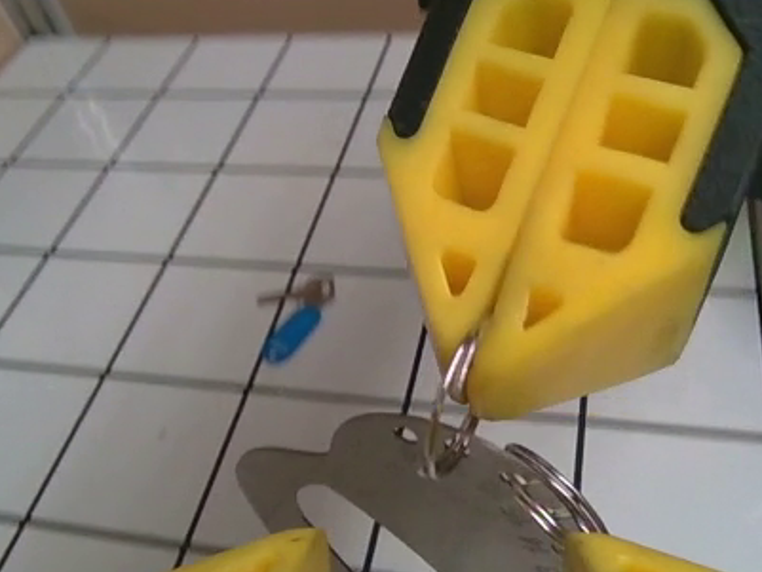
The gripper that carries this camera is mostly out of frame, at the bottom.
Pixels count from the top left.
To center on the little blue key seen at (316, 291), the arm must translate left.
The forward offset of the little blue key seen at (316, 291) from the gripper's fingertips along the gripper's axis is 38cm.
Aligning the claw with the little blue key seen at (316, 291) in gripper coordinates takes 8cm left and 15cm down.
